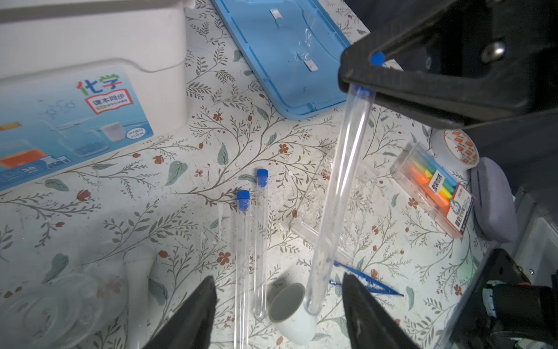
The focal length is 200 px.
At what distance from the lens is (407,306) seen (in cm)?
26.2

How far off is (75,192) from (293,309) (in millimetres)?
250

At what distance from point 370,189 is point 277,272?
193 mm

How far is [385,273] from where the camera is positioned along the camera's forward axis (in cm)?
27.1

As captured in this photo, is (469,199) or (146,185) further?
(469,199)

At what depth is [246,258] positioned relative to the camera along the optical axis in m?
0.223

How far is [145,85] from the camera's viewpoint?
173 mm

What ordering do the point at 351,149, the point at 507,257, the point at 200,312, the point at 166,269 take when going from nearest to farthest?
1. the point at 200,312
2. the point at 351,149
3. the point at 166,269
4. the point at 507,257

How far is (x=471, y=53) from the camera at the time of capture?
9.7 centimetres

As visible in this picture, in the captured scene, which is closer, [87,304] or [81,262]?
[87,304]

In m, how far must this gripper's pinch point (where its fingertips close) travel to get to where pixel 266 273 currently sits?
0.145

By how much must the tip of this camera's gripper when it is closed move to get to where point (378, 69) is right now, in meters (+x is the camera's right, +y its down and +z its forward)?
(0.053, -0.103, 0.009)

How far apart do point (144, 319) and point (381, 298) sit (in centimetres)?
27.0

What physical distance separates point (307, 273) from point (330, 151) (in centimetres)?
17.7

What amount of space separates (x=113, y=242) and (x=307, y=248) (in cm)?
21.4

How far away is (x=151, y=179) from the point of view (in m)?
0.231

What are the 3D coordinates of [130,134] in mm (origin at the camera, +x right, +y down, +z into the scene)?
(-159, -40, 210)

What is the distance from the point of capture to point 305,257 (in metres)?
0.248

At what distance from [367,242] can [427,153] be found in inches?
8.53

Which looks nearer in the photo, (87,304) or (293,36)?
(87,304)

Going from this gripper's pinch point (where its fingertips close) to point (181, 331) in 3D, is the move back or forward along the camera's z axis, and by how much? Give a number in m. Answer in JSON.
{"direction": "back", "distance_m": 0.031}

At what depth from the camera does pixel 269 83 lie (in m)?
0.338

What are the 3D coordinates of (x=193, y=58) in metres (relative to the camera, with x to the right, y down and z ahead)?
(-0.138, -0.173, 0.315)

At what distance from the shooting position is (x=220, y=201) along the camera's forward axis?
244 mm

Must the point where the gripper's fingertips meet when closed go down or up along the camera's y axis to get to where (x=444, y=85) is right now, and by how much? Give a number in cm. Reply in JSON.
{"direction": "up", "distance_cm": 9.0}

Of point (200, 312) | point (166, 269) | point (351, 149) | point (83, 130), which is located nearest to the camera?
point (200, 312)

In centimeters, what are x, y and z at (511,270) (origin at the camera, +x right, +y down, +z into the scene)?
(38.9, 14.9, 32.8)
